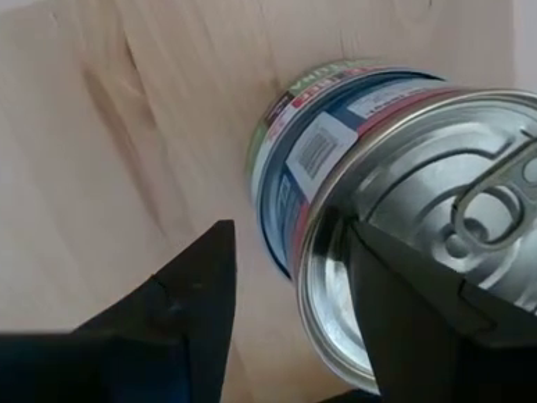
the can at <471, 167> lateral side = Right
